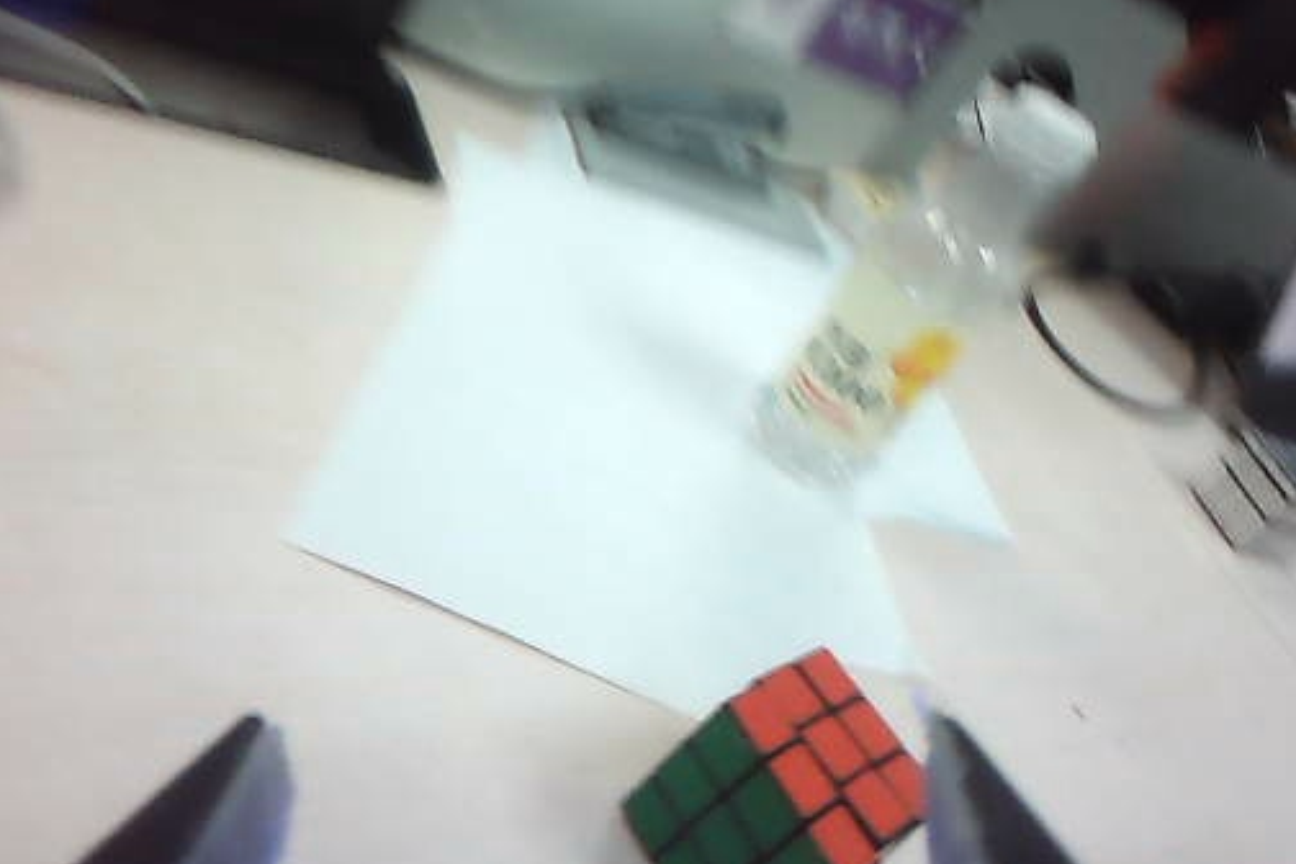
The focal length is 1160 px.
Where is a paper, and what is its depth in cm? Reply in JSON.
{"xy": [543, 469], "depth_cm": 45.4}
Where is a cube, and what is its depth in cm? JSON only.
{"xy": [795, 785], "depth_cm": 31.7}
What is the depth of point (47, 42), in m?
0.497
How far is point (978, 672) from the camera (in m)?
0.500
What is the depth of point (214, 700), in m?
0.312
